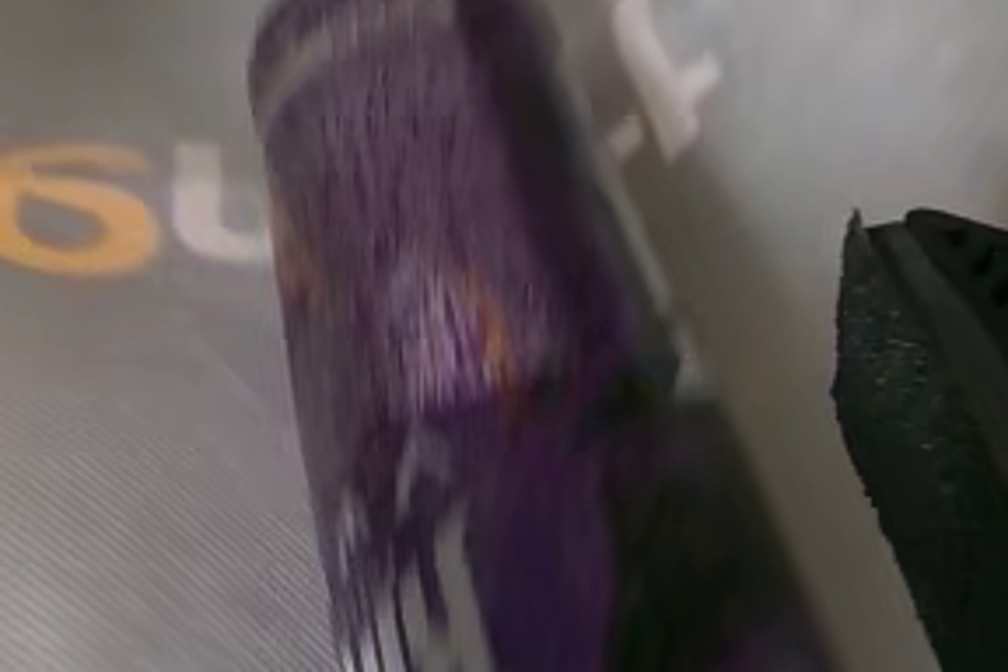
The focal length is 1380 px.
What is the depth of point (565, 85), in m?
0.219
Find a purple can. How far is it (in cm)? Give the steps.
Position in the image: (498, 418)
Edges: (312, 502), (737, 432)
Apparent size = √((737 - 312)² + (502 - 432)²) = 431 px
Actual size ≈ 5.2 cm
Distance = focal length × actual size / apparent size = 1380 × 5.2 / 431 = 16.6 cm
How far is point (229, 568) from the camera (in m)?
0.196
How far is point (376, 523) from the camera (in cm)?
15.7
